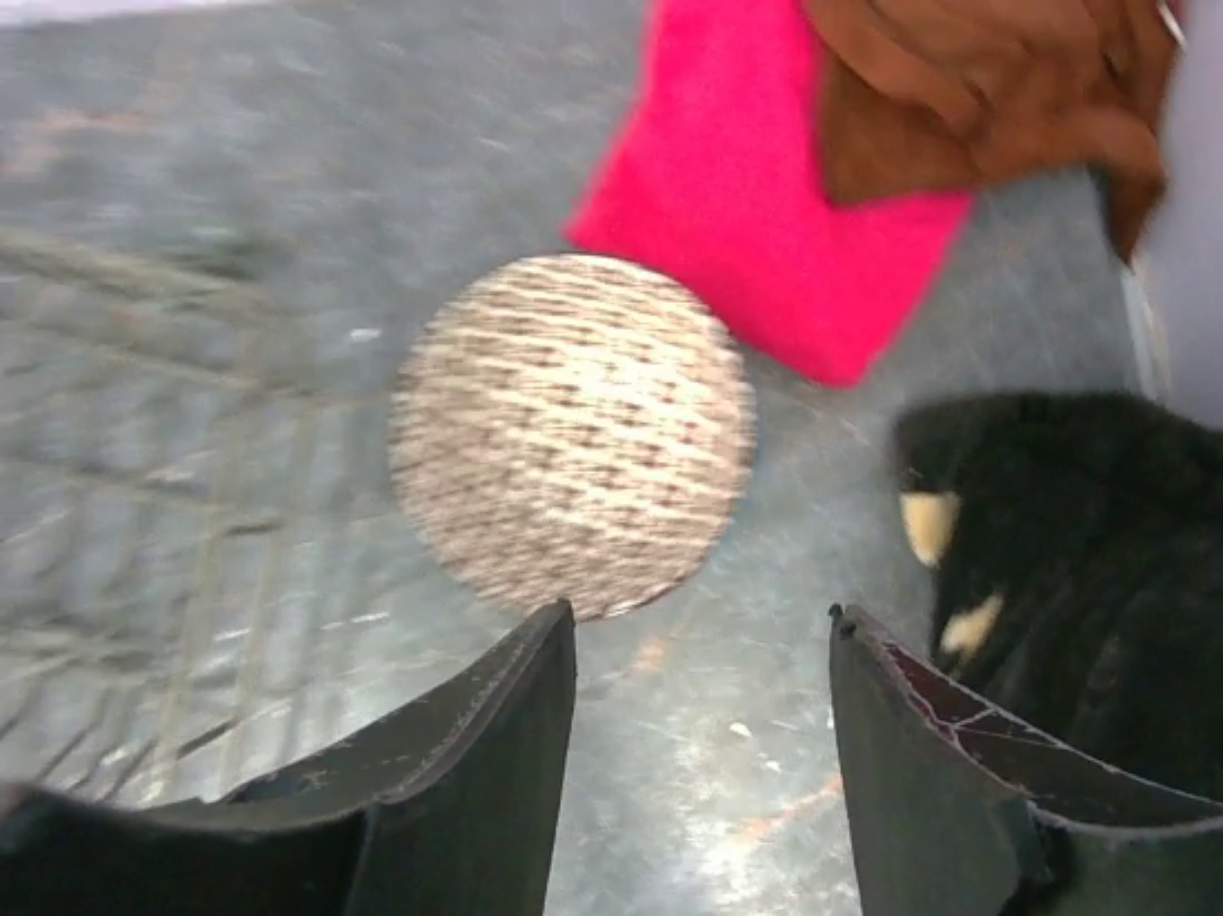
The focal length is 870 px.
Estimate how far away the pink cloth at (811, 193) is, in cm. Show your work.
True span ≈ 15.9 cm
Endpoints: (642, 97), (940, 266)
Span in the image = √((940 − 642)² + (266 − 97)²) = 343 px
Depth = focal length × true span ÷ span in the image = 870 × 15.9 ÷ 343 = 40.3 cm
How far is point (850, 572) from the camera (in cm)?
42.8
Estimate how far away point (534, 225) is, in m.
0.411
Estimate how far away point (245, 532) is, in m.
0.395
